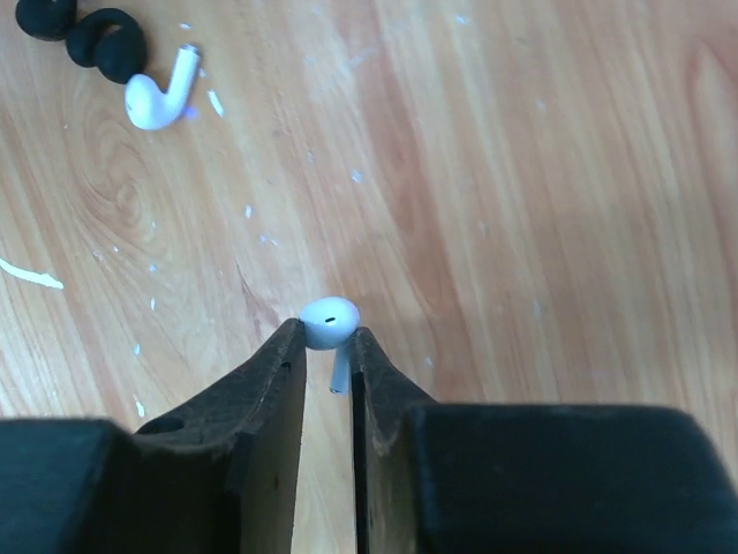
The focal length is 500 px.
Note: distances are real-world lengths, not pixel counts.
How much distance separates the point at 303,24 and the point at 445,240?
83mm

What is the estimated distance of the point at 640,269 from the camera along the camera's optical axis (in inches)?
6.28

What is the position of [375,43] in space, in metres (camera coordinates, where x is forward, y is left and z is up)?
(0.154, -0.002, 0.073)

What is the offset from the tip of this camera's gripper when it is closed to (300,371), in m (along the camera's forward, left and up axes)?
(-0.022, 0.005, -0.007)

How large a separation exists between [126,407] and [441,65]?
0.582ft

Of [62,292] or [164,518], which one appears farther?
[62,292]

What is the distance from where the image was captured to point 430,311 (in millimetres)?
172

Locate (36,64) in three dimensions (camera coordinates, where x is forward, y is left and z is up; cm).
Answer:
(17.1, 12.0, 7.7)

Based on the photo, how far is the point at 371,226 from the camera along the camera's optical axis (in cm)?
16.8

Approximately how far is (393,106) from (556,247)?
6.9 cm

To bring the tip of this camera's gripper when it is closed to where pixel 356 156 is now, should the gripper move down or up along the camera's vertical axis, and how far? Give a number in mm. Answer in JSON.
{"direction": "up", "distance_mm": 57}

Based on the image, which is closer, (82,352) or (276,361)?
(276,361)

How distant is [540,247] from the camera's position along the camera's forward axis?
0.162 metres

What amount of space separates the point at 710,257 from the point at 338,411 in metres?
0.133

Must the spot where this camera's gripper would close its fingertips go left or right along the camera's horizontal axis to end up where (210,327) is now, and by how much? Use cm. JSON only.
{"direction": "left", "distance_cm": 4.8}

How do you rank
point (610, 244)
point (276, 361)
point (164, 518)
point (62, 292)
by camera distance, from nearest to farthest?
point (164, 518), point (276, 361), point (610, 244), point (62, 292)

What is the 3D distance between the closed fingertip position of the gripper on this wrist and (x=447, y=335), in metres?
0.047

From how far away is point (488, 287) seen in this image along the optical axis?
16.8cm

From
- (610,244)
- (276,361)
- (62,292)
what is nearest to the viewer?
(276,361)

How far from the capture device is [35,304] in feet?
0.638

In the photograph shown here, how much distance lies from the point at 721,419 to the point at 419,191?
125 millimetres

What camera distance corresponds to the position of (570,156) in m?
0.155

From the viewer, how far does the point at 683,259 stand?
0.515 ft

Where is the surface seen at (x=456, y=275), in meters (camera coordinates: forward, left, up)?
(0.168, -0.029, 0.001)

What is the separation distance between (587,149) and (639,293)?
4.9cm

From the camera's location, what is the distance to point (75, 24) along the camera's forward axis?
0.158 m
